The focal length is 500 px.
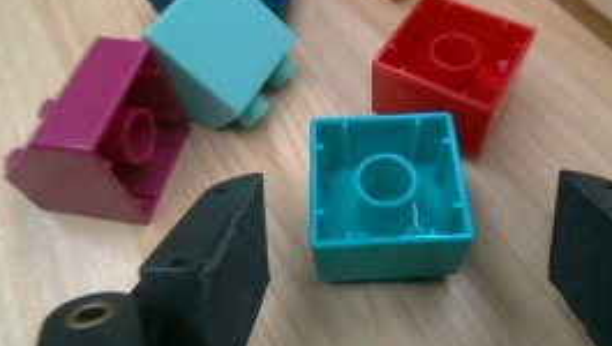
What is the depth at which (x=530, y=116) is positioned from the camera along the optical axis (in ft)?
0.445

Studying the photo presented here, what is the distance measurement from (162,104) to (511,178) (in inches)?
3.64

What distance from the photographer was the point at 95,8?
0.177 m

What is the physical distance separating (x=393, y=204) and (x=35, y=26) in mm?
143

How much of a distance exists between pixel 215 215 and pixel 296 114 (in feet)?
0.236

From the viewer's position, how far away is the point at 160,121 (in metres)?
0.140

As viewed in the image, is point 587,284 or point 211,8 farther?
point 211,8

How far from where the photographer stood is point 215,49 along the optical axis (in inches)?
5.06

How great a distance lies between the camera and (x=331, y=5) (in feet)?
0.552

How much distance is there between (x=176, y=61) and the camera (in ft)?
0.404

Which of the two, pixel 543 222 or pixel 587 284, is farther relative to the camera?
pixel 543 222

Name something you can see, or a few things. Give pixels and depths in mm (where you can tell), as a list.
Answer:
- teal brick [389,197]
- red brick [456,68]: 118 mm
- magenta brick [102,132]: 108 mm
- light turquoise brick [225,44]: 130 mm

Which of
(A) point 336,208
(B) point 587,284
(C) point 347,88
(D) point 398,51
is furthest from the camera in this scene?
(C) point 347,88

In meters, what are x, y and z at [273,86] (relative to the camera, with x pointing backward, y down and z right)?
(-0.150, -0.026, -0.009)

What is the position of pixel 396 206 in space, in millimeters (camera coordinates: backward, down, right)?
(-90, 6, 16)

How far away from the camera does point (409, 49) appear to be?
0.131 m

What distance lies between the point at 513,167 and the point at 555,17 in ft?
0.208

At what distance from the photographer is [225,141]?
141mm
